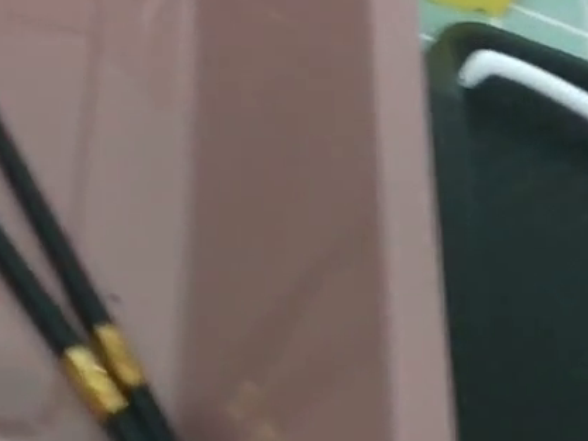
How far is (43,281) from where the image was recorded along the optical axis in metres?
0.356

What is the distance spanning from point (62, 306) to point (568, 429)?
6.52 inches

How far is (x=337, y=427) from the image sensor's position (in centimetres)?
28.0

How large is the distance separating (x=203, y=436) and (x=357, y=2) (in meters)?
0.123

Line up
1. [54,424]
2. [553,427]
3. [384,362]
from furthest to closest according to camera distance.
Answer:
[553,427]
[54,424]
[384,362]

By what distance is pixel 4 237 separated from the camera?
0.354m

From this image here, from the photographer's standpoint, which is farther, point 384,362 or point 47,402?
point 47,402

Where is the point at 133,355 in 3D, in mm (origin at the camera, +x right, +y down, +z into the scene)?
(-45, 38, 350)

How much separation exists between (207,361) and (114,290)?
3.6cm

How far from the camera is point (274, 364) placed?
1.038 ft

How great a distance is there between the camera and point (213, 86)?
418 mm

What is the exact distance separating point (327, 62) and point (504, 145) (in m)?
0.146

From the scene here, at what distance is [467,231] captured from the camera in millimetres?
433

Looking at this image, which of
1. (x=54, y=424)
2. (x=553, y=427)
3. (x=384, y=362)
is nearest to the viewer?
(x=384, y=362)

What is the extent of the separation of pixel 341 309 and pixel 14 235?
11.4 centimetres

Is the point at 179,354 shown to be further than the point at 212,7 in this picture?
No

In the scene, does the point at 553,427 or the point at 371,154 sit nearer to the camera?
the point at 371,154

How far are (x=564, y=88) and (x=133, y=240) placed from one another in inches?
7.73

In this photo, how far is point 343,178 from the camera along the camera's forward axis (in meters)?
0.319

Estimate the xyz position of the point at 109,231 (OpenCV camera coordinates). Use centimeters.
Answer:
(-5.5, 0.3, 37.8)

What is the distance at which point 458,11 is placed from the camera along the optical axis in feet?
1.734

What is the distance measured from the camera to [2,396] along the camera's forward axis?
1.075ft

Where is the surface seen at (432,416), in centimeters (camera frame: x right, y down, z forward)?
(2.9, 4.1, 26.6)
